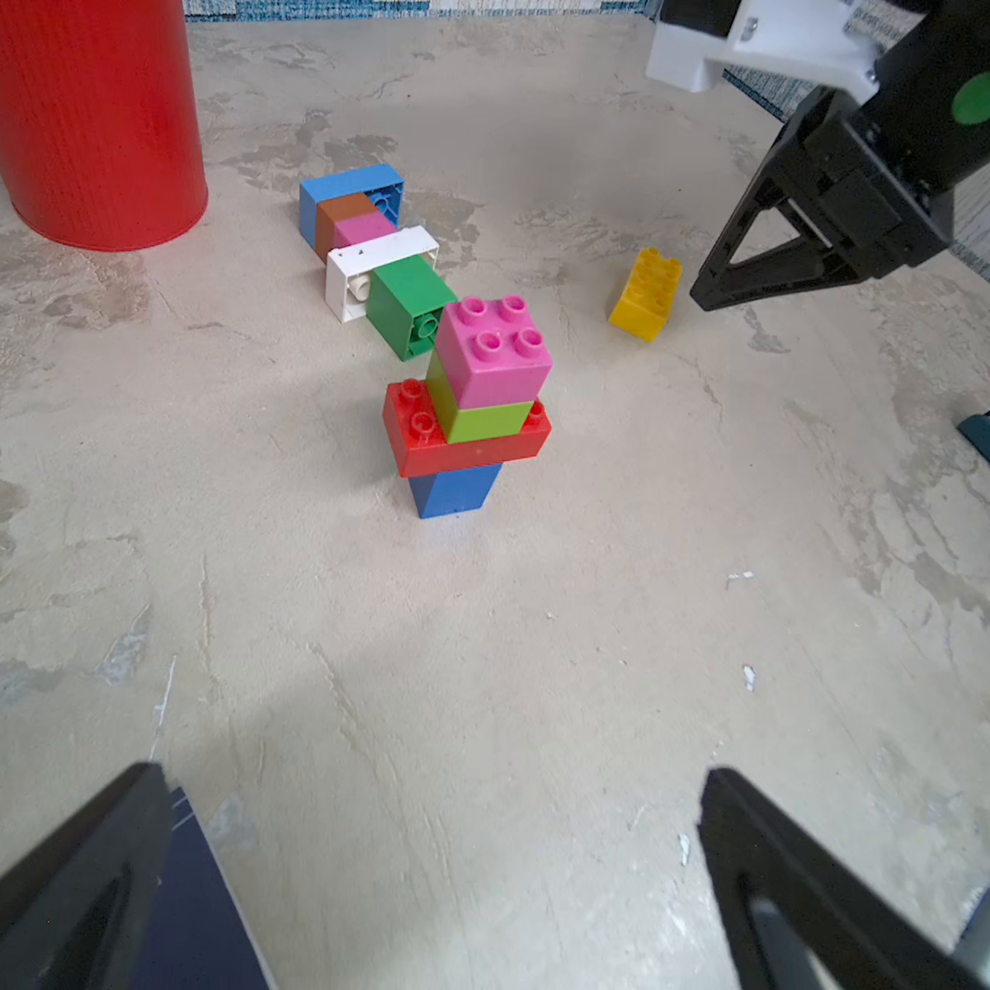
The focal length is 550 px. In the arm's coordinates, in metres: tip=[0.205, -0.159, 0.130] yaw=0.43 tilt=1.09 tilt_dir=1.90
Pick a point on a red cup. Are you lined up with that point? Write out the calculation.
Red cup: pixel (76, 111)
Spot straight below the gripper: (379, 846)
Gap right in the picture ≈ -0.166 m
Gap up in the picture ≈ 0.264 m
Picture right, in the arm's axes = (cos(yaw), sin(yaw)) = (cos(0.43), sin(0.43)) = (0.909, 0.417)
Picture up, in the arm's axes = (-sin(yaw), cos(yaw)) = (-0.417, 0.909)
Move = gap right * picture right + gap up * picture up = -0.166 * (0.909, 0.417) + 0.264 * (-0.417, 0.909) = (-0.261, 0.171) m
New position = tip + move = (0.205, -0.159) + (-0.261, 0.171) = (-0.056, 0.012) m
Length of the move = sqrt((-0.261)^2 + 0.171^2) = 0.312 m
Lined up (within 0.02 m)? 0.312 >= 0.02, so no
